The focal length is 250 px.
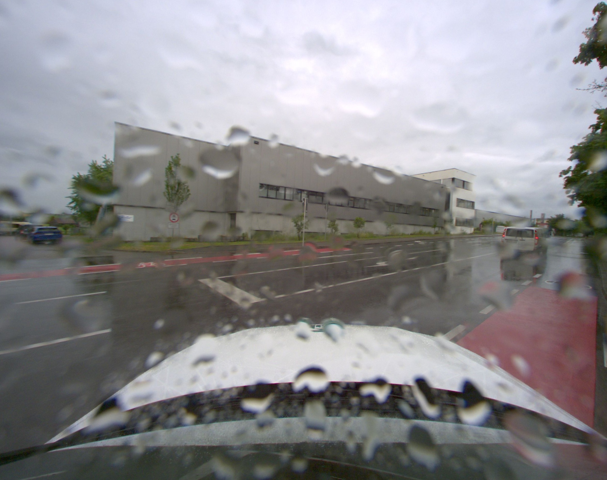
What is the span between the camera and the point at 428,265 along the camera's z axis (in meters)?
10.2

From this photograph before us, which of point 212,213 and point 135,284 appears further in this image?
point 212,213

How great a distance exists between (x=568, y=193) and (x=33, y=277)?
3362cm

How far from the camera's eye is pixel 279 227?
27.1 m

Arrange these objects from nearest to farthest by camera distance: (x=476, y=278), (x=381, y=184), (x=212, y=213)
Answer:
(x=476, y=278), (x=212, y=213), (x=381, y=184)

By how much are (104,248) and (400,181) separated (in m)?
34.7

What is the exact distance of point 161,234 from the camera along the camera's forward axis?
85.4 feet

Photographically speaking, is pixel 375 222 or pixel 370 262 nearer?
pixel 370 262

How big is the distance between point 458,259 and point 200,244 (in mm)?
17044

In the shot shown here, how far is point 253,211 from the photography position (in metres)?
25.3

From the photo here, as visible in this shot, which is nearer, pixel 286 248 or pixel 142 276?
pixel 286 248

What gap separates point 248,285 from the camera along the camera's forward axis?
6573 mm

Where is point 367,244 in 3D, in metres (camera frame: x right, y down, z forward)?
(5.13, 0.36, 19.45)

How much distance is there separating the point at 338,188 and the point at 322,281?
81.4 ft

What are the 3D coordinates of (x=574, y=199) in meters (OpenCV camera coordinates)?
(23.68, -3.46, 20.25)

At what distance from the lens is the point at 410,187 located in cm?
3782

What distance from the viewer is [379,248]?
1694cm

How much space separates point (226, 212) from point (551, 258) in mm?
27700

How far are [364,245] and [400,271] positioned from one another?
10.3 meters

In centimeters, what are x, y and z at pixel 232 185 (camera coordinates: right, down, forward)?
(-732, -564, 2626)

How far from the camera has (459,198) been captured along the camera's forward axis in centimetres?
4691

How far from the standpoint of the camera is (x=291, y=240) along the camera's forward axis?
22.4 m

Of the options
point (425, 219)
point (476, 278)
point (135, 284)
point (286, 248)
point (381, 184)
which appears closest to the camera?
point (476, 278)
